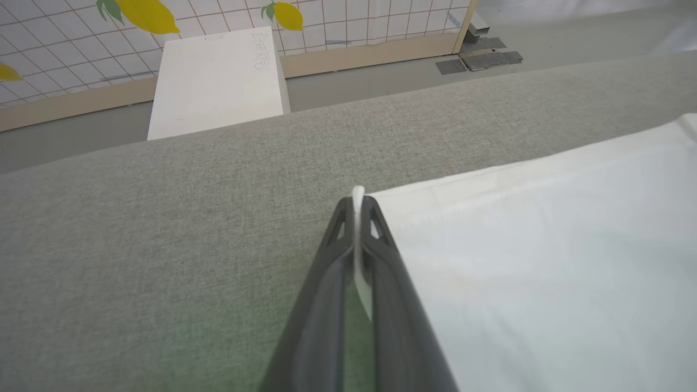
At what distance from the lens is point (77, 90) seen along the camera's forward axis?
0.565 meters

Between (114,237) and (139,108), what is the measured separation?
69.8cm

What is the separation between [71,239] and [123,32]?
1.916 feet

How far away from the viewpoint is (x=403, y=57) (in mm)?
691

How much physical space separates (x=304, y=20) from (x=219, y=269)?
59.1 centimetres

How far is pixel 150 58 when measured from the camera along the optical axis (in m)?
0.548

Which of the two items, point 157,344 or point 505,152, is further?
point 505,152

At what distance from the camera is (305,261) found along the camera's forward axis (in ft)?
0.347

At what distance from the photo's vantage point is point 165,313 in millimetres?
97

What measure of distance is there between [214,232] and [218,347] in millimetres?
45

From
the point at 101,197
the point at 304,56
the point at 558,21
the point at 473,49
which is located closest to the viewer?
the point at 101,197

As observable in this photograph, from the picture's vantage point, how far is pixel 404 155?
133mm

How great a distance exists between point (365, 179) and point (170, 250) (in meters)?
0.090

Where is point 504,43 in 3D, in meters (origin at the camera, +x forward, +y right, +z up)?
(0.770, 0.453, 0.421)

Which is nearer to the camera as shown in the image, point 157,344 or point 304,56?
point 157,344

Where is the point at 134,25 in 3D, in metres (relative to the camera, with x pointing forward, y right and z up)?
(0.483, -0.412, 0.307)

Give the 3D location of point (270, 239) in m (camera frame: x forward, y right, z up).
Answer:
(0.111, -0.033, -0.022)

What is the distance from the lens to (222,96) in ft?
1.505

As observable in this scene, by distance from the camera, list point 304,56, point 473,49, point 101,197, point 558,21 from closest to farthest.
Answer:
1. point 101,197
2. point 304,56
3. point 473,49
4. point 558,21

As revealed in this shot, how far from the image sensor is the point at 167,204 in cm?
12.2

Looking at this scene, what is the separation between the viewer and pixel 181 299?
100 millimetres

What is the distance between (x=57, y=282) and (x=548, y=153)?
235mm
